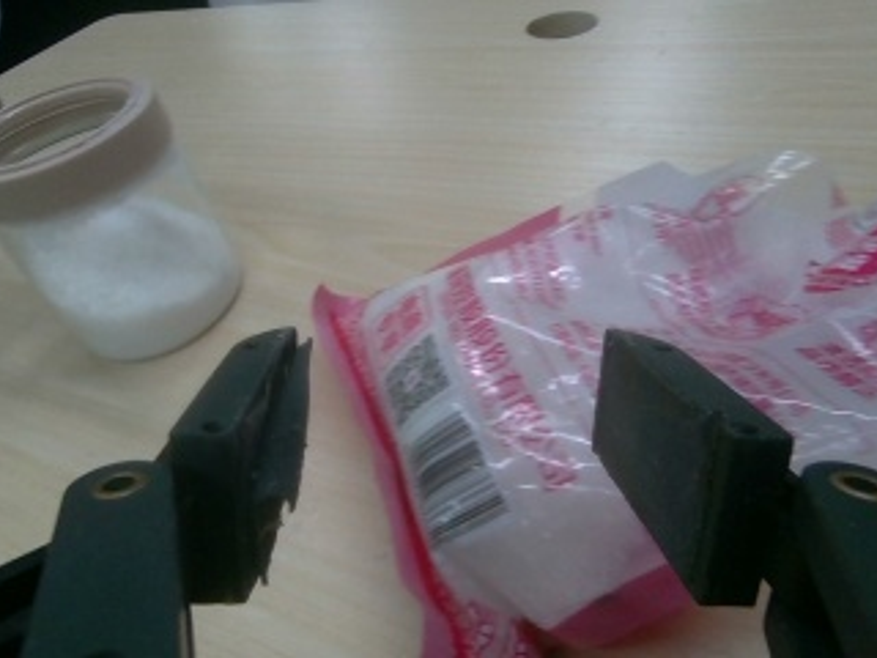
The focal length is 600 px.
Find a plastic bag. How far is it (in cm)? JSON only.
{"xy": [489, 404], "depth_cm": 14.5}
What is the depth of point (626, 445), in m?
0.090
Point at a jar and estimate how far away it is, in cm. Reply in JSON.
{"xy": [67, 171], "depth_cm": 19.2}
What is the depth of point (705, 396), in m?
0.074
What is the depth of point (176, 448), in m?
0.069
